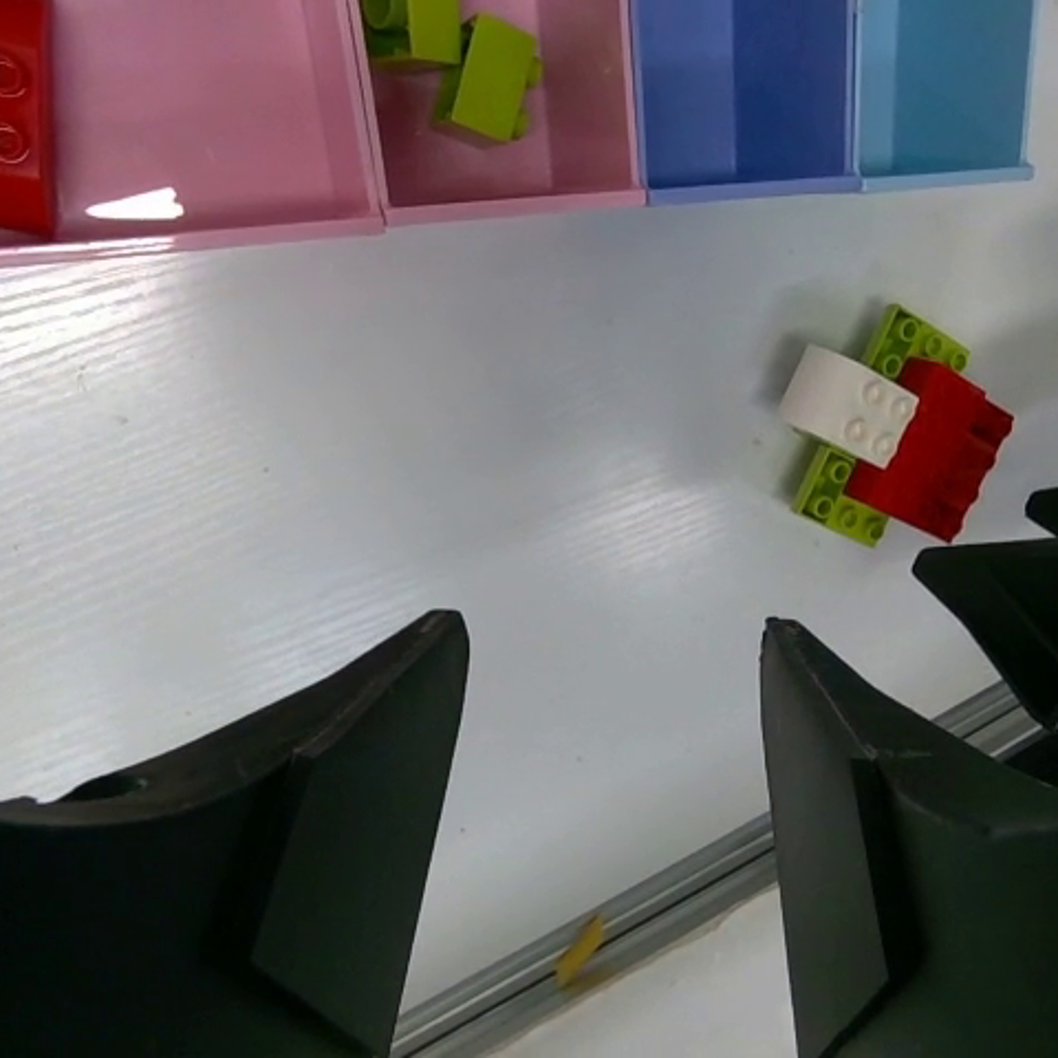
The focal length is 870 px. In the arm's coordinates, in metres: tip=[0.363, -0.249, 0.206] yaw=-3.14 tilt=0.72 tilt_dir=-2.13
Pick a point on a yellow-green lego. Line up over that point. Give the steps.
Yellow-green lego: pixel (483, 93)
Where the gripper would land: (403, 444)
Error right in the image: about 0.024 m
Error up in the image: about 0.112 m
Image right, in the arm's axes = (cos(yaw), sin(yaw)) = (cos(-3.14), sin(-3.14)) = (-1.000, -0.002)
Image up, in the arm's axes = (-sin(yaw), cos(yaw)) = (0.002, -1.000)
Move = error right * image right + error up * image up = 0.024 * (-1.000, -0.002) + 0.112 * (0.002, -1.000) = (-0.024, -0.112) m
Target = tip + move = (0.363, -0.249) + (-0.024, -0.112) = (0.339, -0.361) m
Length of the move = sqrt((-0.024)^2 + (-0.112)^2) = 0.115 m
Lined up already (within 0.02 m)? 0.115 >= 0.02, so no
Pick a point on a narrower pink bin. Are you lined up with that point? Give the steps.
Narrower pink bin: pixel (576, 155)
Where the gripper would land: (403, 444)
Error right in the image: about 0.055 m
Error up in the image: about 0.097 m
Image right, in the arm's axes = (cos(yaw), sin(yaw)) = (cos(-3.14), sin(-3.14)) = (-1.000, -0.002)
Image up, in the arm's axes = (-sin(yaw), cos(yaw)) = (0.002, -1.000)
Move = error right * image right + error up * image up = 0.055 * (-1.000, -0.002) + 0.097 * (0.002, -1.000) = (-0.055, -0.097) m
Target = tip + move = (0.363, -0.249) + (-0.055, -0.097) = (0.308, -0.346) m
Length of the move = sqrt((-0.055)^2 + (-0.097)^2) = 0.112 m
Lined up (within 0.02 m)? 0.112 >= 0.02, so no
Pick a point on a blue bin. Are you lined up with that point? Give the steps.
Blue bin: pixel (942, 65)
Where the gripper would land: (403, 444)
Error right in the image: about 0.200 m
Error up in the image: about 0.137 m
Image right, in the arm's axes = (cos(yaw), sin(yaw)) = (cos(-3.14), sin(-3.14)) = (-1.000, -0.002)
Image up, in the arm's axes = (-sin(yaw), cos(yaw)) = (0.002, -1.000)
Move = error right * image right + error up * image up = 0.200 * (-1.000, -0.002) + 0.137 * (0.002, -1.000) = (-0.200, -0.137) m
Target = tip + move = (0.363, -0.249) + (-0.200, -0.137) = (0.163, -0.386) m
Length of the move = sqrt((-0.200)^2 + (-0.137)^2) = 0.242 m
Lined up (within 0.02 m)? 0.242 >= 0.02, so no
